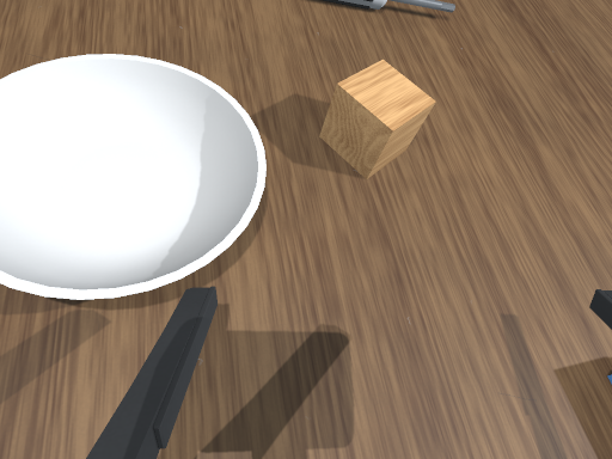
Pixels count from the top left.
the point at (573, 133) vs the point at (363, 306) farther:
The point at (573, 133).
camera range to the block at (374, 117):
162 millimetres.
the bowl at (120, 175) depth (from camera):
156 millimetres.
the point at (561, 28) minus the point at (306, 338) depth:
163 millimetres.
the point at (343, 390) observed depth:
136 millimetres.
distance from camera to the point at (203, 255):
125 millimetres.
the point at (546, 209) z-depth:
201 millimetres.
